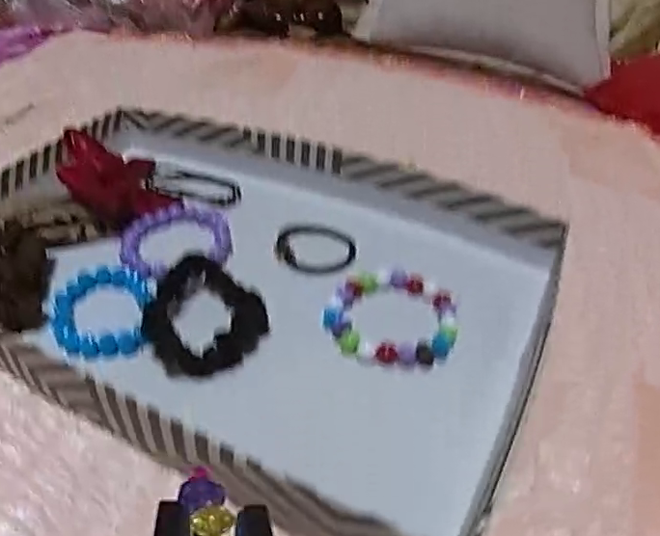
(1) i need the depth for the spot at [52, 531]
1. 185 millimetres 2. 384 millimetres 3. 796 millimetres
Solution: 1. 185 millimetres
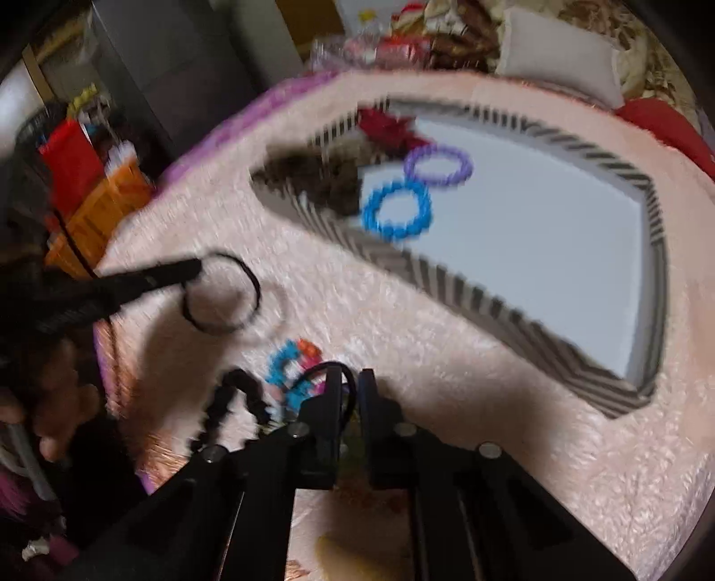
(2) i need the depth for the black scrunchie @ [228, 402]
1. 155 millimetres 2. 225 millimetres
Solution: 1. 155 millimetres
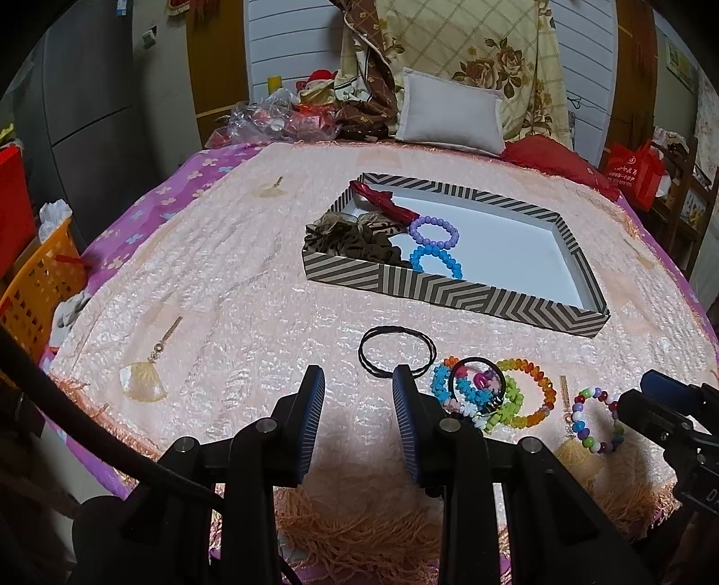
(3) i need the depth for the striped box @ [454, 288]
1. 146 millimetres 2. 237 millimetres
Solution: 2. 237 millimetres
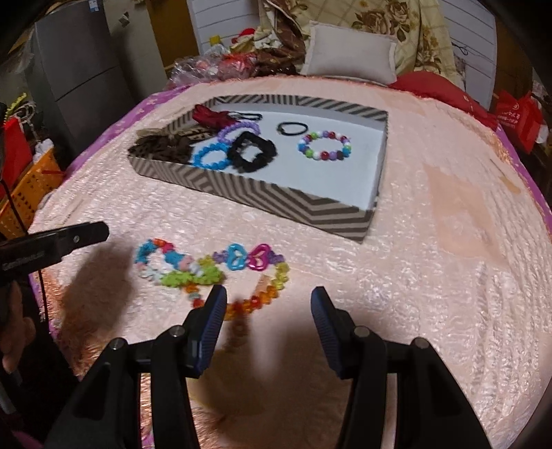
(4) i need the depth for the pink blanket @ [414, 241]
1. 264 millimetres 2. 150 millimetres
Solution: 2. 150 millimetres
